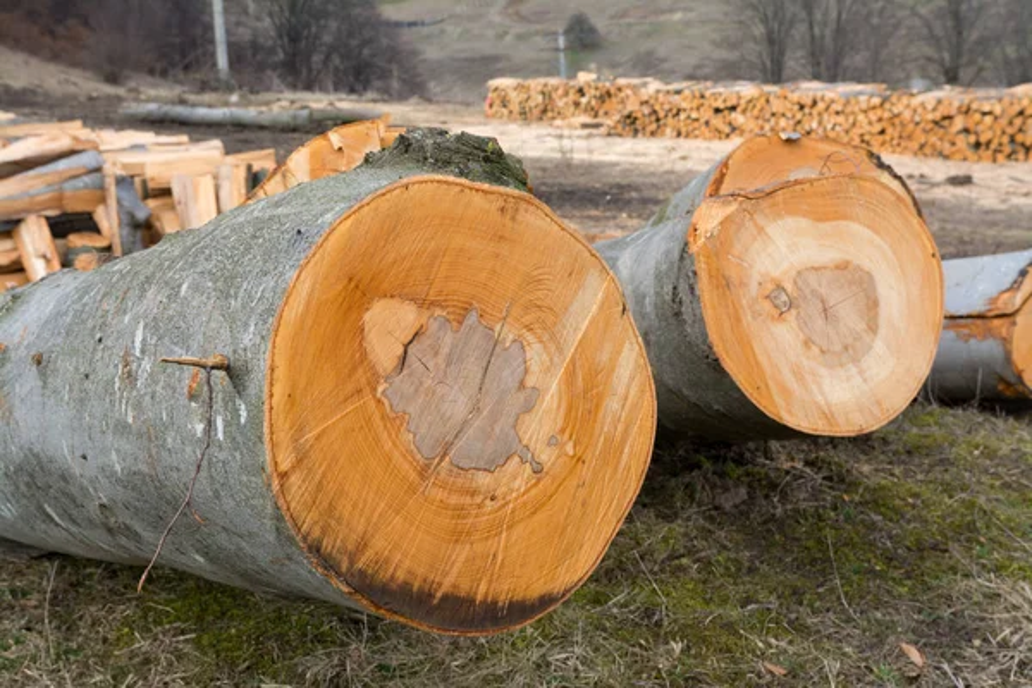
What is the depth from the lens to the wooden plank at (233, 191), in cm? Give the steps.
Edges: (227, 163), (227, 211)
Actual size across the line of sight ≈ 27.7 cm
Apparent size = 211 - 163 = 48 px
Focal length ≈ 1010 px
Depth = focal length · actual size / apparent size = 1010 · 27.7 / 48 = 582.9 cm
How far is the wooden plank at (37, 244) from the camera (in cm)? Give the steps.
Edges: (26, 217), (46, 276)
Actual size across the line of sight ≈ 32.1 cm
Apparent size = √((46 - 26)² + (276 - 217)²) = 62 px
Depth = focal length · actual size / apparent size = 1010 · 32.1 / 62 = 522.9 cm
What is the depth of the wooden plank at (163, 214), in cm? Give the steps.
Edges: (155, 197), (168, 234)
Actual size across the line of sight ≈ 22.9 cm
Apparent size = √((168 - 155)² + (234 - 197)²) = 39 px
Depth = focal length · actual size / apparent size = 1010 · 22.9 / 39 = 593.1 cm
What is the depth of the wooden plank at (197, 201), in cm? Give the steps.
Edges: (194, 174), (194, 228)
Actual size across the line of sight ≈ 30.4 cm
Apparent size = 228 - 174 = 54 px
Depth = focal length · actual size / apparent size = 1010 · 30.4 / 54 = 568.6 cm
